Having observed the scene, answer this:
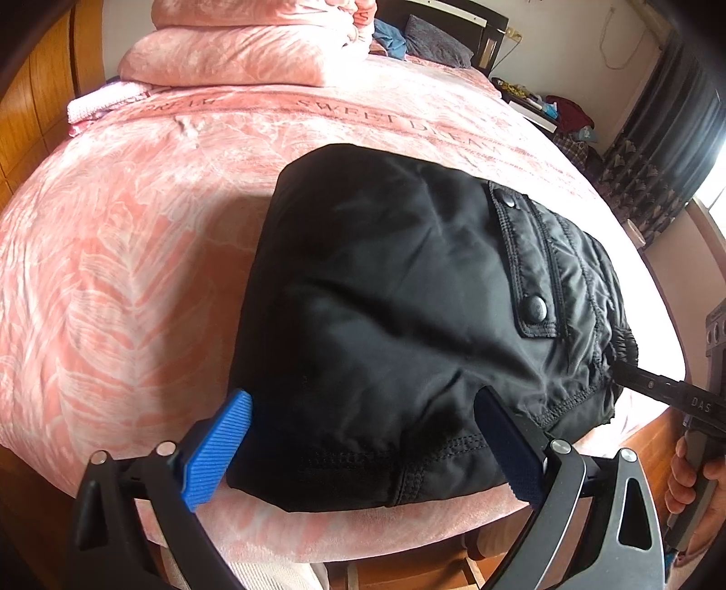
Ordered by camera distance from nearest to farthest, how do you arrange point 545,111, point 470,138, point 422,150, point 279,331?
1. point 279,331
2. point 422,150
3. point 470,138
4. point 545,111

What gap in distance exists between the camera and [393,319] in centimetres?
13.0

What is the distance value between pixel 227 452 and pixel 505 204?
0.219 metres

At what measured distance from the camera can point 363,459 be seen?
0.339 ft

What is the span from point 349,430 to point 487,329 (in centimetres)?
8.6

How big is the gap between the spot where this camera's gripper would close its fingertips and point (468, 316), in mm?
63

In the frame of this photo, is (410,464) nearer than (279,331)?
Yes

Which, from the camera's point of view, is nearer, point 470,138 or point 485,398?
point 485,398

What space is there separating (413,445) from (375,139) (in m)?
0.404

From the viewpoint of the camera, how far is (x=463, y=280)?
0.468ft

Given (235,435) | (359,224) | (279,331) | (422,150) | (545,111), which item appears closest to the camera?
(235,435)

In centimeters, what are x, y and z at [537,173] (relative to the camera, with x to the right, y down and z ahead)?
(38.8, -29.3, 46.9)

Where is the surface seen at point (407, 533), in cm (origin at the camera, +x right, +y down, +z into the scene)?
(2.9, 14.6, 13.1)

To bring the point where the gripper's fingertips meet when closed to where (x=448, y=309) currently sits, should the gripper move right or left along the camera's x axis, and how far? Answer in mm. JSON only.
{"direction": "right", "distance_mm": 43}

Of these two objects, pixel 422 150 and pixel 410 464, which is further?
pixel 422 150

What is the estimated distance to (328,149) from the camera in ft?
0.633

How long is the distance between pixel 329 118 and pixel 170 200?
11.32 inches

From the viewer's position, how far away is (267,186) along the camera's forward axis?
0.874ft

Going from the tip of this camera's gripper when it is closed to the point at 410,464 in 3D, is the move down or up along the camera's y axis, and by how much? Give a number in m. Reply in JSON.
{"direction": "down", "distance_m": 0.033}

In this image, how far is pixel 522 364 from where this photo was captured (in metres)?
0.131

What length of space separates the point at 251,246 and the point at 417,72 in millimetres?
1092

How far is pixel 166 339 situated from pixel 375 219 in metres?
0.173

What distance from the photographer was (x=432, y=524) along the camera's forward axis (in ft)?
0.448

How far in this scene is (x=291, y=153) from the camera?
30.4cm

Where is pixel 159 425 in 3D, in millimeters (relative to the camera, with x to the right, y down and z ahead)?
(-139, 83, 140)

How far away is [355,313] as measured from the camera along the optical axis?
0.129 metres

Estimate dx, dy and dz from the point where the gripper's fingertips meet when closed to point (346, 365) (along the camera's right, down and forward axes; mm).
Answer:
(-6, -9, -14)
